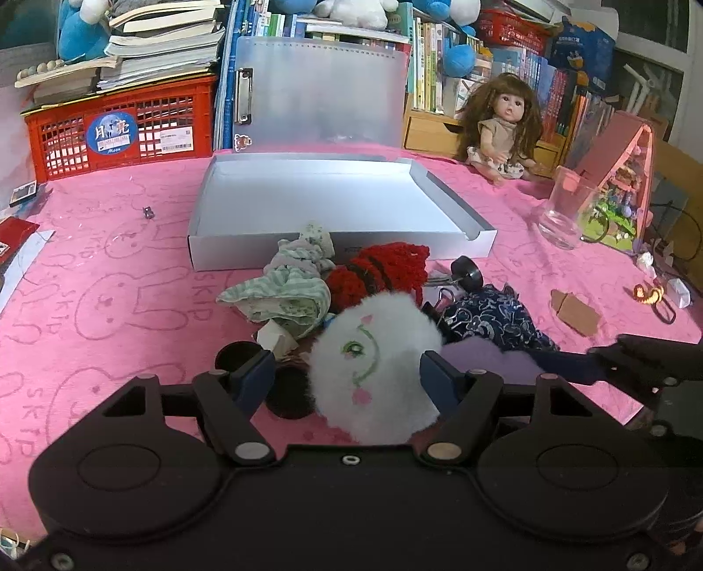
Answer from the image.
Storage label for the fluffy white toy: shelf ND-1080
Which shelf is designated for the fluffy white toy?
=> The fluffy white toy is designated for shelf ND-1080.
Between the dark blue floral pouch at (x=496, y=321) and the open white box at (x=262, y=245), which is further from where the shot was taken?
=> open white box
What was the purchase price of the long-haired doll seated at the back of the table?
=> The purchase price of the doll cannot be determined from the photograph.
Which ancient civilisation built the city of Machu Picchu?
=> The Inca civilisation
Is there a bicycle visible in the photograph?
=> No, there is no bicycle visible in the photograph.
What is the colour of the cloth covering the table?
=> Pink
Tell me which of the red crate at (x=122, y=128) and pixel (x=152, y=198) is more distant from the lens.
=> red crate at (x=122, y=128)
